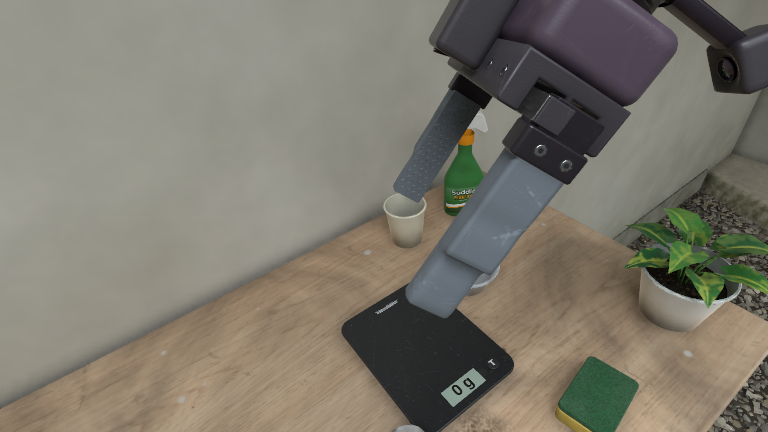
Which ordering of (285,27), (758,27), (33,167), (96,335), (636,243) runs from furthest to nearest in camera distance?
(636,243) > (96,335) > (285,27) > (33,167) > (758,27)

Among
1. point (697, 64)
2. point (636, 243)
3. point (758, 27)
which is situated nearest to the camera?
point (758, 27)

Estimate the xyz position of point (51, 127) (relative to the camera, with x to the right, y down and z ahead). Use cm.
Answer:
(-39.8, -10.6, 49.9)

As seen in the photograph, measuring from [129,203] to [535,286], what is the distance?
64.4 cm

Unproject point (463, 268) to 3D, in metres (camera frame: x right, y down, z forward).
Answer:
(0.031, 0.021, 0.164)

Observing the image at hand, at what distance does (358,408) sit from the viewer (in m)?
0.568

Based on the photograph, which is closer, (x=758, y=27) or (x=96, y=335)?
(x=758, y=27)

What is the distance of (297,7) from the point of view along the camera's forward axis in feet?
1.969

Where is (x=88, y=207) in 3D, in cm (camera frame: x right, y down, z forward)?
(-39.9, -1.1, 56.3)

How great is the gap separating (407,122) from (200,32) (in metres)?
0.406

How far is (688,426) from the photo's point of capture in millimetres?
513

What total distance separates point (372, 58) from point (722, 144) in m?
2.309

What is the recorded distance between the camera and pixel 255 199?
0.707 m

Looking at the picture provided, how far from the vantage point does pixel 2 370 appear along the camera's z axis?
59.7 centimetres

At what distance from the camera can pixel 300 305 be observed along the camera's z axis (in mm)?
721

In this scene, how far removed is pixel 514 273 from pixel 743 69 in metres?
0.584

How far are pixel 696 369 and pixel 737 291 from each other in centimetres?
11.8

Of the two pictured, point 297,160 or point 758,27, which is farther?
point 297,160

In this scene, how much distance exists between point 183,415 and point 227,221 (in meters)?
0.293

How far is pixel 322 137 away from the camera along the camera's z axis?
0.727m

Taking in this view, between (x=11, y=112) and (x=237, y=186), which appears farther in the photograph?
(x=237, y=186)

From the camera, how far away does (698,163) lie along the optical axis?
6.835 feet

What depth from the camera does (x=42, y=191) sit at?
1.719ft
